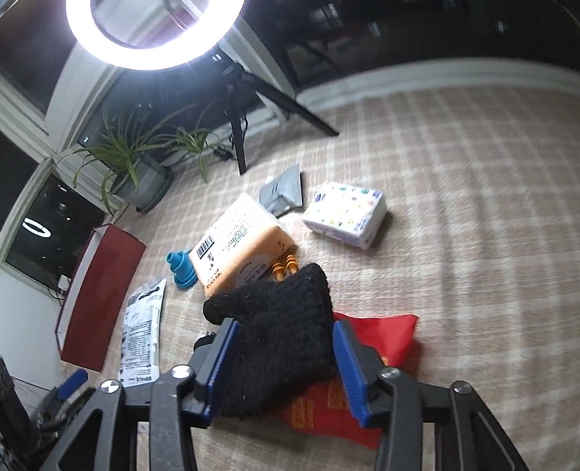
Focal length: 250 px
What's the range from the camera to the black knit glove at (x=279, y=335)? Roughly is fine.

Around 160 mm.

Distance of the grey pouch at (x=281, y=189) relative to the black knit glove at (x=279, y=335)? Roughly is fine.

Around 200 mm.

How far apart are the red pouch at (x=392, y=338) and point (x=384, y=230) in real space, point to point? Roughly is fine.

Around 116 mm.

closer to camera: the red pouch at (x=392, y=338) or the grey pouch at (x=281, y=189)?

The red pouch.

